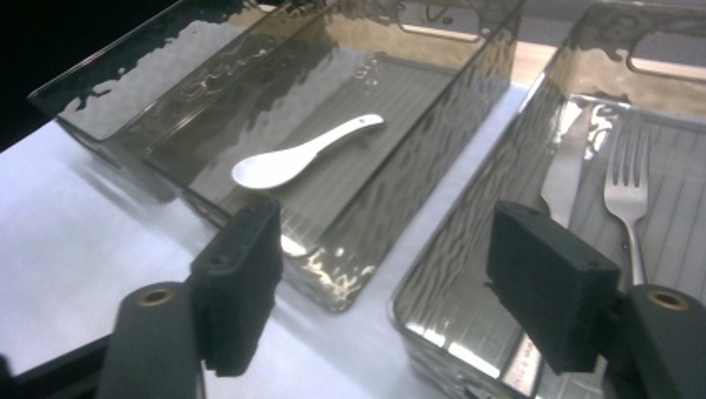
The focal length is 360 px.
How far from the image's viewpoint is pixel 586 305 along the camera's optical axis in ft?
0.220

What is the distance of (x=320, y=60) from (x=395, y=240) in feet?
0.619

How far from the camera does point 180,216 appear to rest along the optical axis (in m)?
0.303

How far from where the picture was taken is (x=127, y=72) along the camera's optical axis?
15.11 inches

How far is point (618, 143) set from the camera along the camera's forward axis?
257 millimetres

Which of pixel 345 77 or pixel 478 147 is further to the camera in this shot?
pixel 345 77

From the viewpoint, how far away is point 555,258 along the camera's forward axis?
7.2cm

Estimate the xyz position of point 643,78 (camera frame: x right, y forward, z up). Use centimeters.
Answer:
(20.9, 25.8, 8.7)

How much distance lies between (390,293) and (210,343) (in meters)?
0.168

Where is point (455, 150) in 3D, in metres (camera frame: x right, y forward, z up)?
(0.076, 0.269, 0.037)

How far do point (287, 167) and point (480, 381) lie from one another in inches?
8.32

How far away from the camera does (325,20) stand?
319mm

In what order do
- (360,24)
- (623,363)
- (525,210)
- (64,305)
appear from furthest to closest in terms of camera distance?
(360,24)
(64,305)
(525,210)
(623,363)

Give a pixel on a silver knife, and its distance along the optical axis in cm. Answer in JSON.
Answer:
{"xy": [570, 170], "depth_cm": 25.3}

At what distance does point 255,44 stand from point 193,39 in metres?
0.152

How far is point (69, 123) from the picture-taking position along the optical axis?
0.281 m

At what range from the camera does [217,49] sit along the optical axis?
46.0 centimetres

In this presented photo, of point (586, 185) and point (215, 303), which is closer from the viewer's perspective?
point (215, 303)

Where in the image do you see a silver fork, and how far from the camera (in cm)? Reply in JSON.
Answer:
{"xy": [626, 195], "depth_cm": 23.1}
